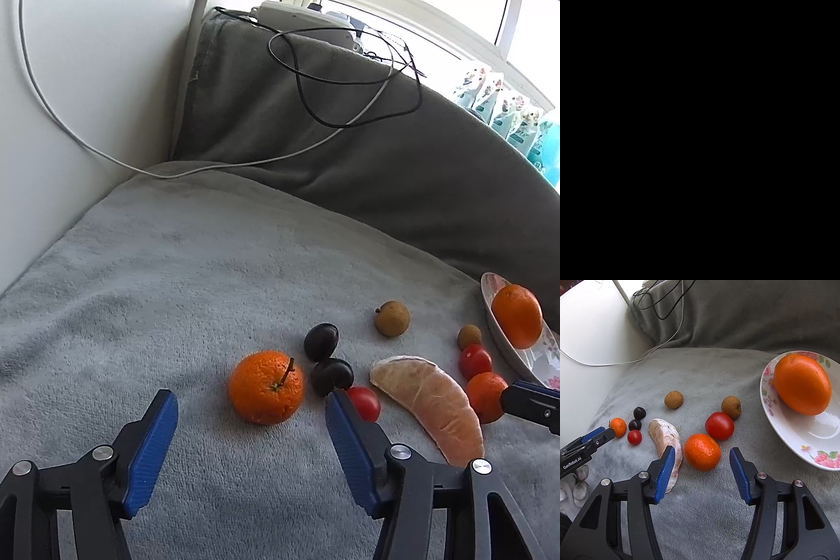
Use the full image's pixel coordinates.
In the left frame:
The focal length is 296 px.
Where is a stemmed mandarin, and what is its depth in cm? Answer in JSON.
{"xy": [265, 385], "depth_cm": 13.0}
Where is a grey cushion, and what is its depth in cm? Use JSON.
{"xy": [353, 191], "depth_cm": 32.2}
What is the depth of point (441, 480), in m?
0.062
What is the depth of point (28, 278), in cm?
16.1
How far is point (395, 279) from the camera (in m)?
0.256
